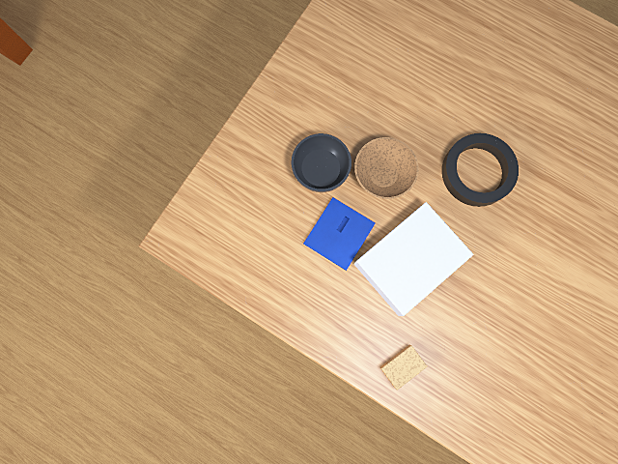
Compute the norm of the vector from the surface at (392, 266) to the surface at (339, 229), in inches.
3.9 inches
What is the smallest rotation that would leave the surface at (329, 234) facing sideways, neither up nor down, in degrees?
90 degrees
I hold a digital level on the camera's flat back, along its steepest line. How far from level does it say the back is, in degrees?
10 degrees
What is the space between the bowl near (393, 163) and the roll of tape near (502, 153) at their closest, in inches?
1.7 inches
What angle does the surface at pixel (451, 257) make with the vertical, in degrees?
90 degrees
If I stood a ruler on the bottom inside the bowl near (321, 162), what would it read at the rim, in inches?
1.1 inches
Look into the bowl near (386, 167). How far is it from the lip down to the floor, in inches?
1.1 inches
